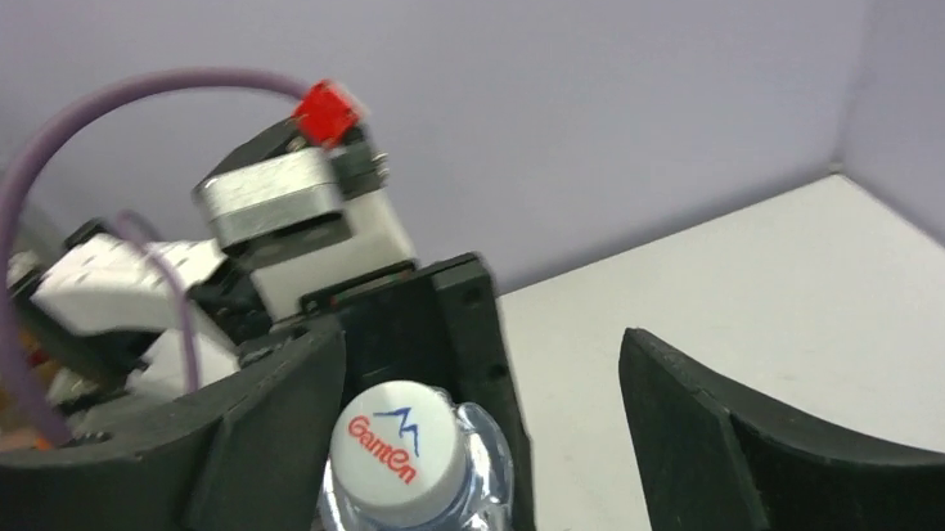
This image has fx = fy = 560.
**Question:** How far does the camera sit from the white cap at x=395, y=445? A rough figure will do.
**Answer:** 130 millimeters.

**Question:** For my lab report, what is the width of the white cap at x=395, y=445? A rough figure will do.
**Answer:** 31 millimeters.

